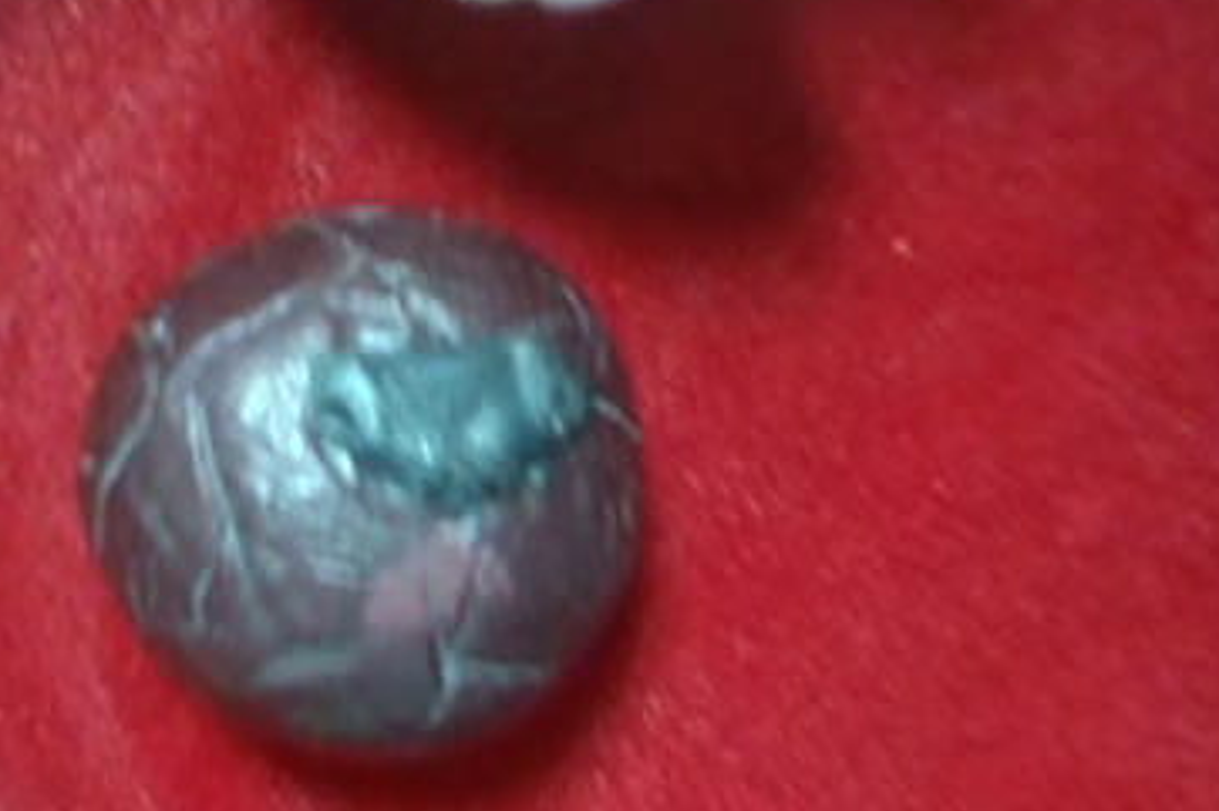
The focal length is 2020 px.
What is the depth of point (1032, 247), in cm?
25.0
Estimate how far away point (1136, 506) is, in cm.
25.6
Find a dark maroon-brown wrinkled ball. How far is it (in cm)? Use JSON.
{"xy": [361, 469], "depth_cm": 19.8}
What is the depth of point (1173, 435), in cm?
25.5
